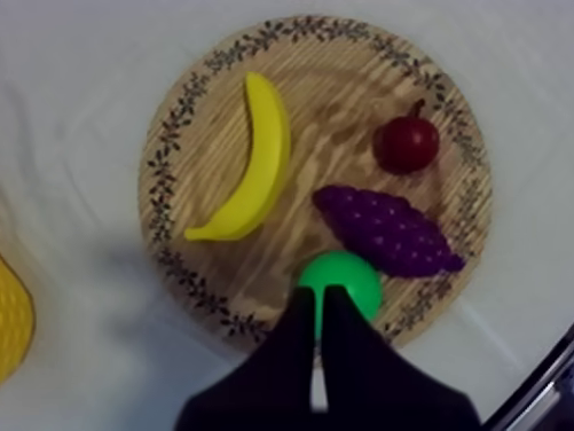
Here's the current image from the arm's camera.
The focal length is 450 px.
In camera coordinates, the spot at (x=332, y=52) has a depth of 41 cm.
Along the camera's viewing axis, the spot at (x=62, y=143) is 42 cm out.
The distance from the camera to the spot at (x=276, y=34) is 41 cm.
The estimated depth of the spot at (x=369, y=131) from the camera is 41 cm.
